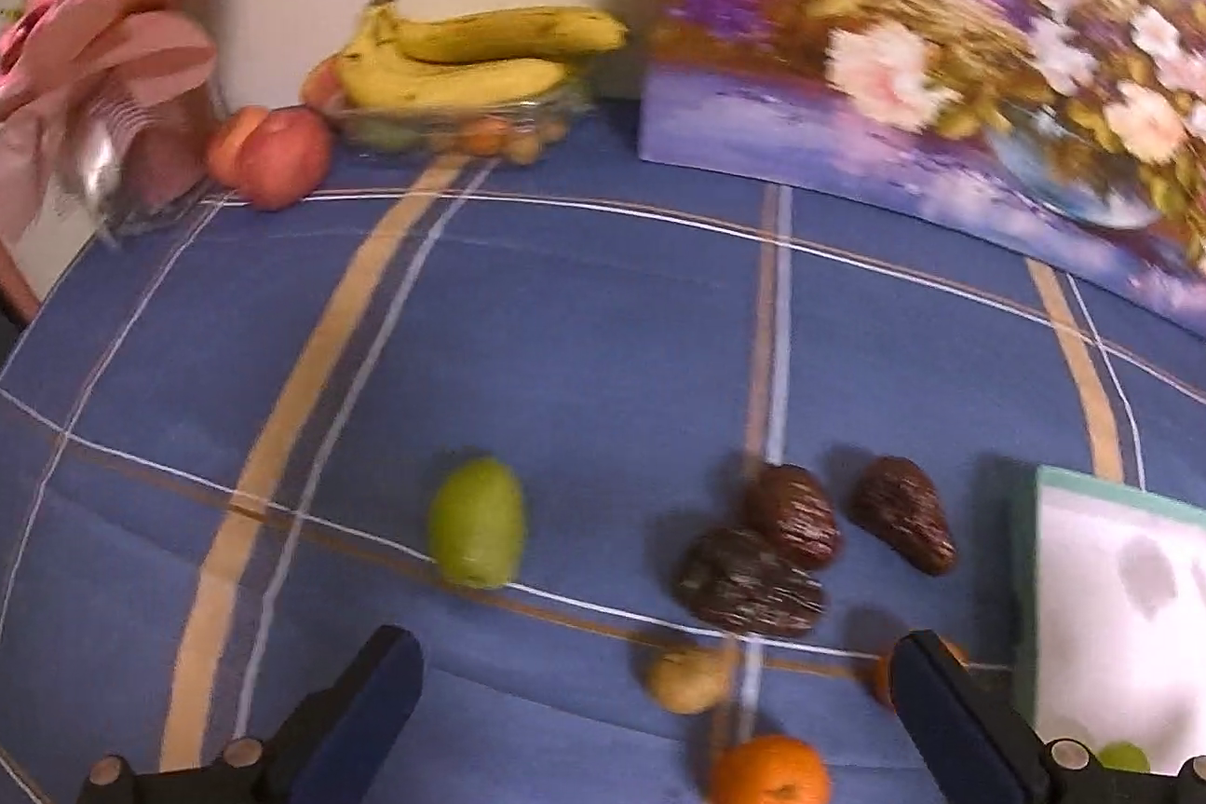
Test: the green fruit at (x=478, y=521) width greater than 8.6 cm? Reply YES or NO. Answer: NO.
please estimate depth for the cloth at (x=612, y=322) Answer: 27.9 cm.
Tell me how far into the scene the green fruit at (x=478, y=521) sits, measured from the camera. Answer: 19.6 cm.
